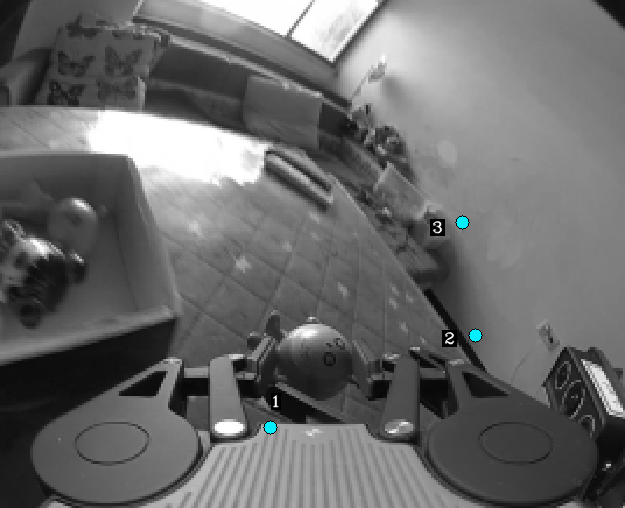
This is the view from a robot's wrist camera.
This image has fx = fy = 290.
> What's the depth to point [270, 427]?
About 6 centimeters.
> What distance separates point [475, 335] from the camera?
About 177 centimeters.
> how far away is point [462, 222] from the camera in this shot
About 182 centimeters.
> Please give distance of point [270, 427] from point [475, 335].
About 208 centimeters.
